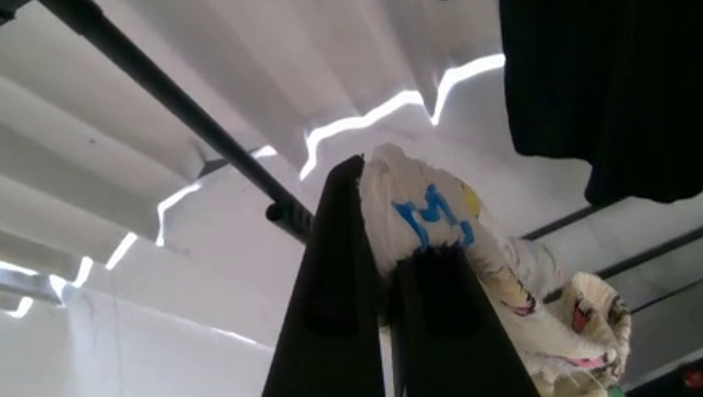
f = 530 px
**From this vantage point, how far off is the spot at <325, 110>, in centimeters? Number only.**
143.2

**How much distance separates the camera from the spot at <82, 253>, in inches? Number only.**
59.9

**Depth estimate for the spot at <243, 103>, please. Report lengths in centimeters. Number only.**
126.0

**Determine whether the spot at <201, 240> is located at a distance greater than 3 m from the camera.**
no

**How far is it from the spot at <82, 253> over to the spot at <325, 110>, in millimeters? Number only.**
844

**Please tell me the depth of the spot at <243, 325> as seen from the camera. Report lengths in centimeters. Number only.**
138.7

